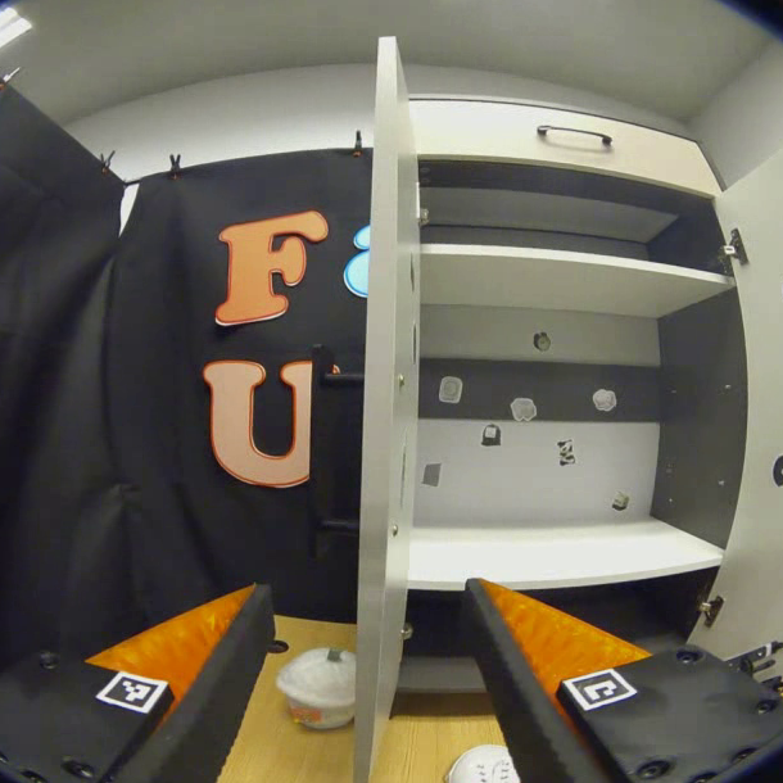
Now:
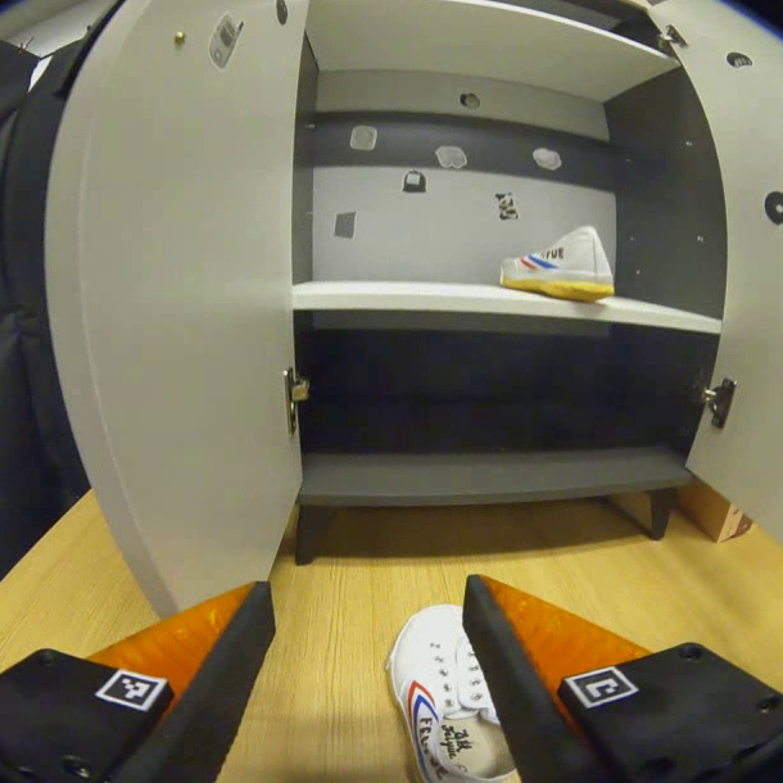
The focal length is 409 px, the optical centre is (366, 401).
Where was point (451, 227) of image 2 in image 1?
[518, 476]
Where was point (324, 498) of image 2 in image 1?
[406, 689]
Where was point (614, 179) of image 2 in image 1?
[660, 408]
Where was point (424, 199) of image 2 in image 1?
[498, 451]
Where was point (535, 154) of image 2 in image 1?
[594, 397]
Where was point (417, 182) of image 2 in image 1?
[494, 436]
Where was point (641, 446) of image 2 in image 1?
[657, 635]
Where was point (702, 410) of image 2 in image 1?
[699, 615]
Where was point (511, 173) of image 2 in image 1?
[572, 419]
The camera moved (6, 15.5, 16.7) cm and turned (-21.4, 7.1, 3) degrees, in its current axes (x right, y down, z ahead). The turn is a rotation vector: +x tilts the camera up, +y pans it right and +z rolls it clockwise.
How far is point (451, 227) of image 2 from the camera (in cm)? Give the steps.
Same point in image 1: (518, 476)
Lens distortion: too large to triangulate
Estimated depth ~ 53.8 cm
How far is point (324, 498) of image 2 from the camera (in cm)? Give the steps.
Same point in image 1: (406, 689)
Lens distortion: too large to triangulate
Estimated depth ~ 37.6 cm
